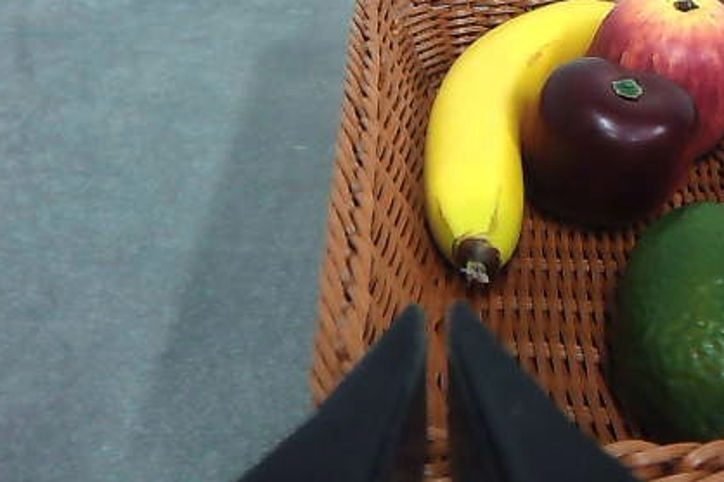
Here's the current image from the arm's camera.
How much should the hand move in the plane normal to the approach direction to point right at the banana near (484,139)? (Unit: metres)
Right by 0.016m, then down by 0.031m.
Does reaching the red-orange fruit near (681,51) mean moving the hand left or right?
Right.
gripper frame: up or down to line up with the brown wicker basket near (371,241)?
Down.
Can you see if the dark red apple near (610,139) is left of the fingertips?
No.
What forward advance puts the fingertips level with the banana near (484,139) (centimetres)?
16.5cm.
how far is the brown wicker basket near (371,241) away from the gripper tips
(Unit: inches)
4.2in.
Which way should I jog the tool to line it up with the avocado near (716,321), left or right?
Right.
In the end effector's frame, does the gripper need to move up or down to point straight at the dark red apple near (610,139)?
Down.
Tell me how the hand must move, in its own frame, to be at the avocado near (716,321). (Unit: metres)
Right by 0.073m, then down by 0.048m, then forward by 0.074m.
